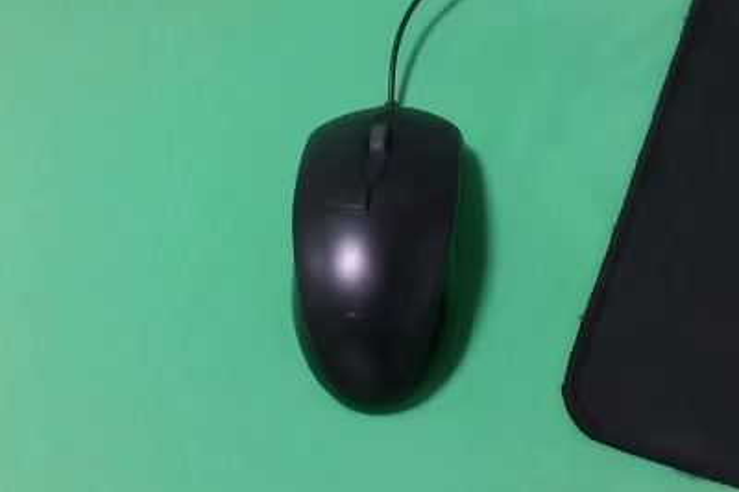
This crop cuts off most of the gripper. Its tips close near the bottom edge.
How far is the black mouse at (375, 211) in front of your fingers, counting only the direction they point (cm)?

~23.4 cm

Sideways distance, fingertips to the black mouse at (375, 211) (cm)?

0.3 cm left

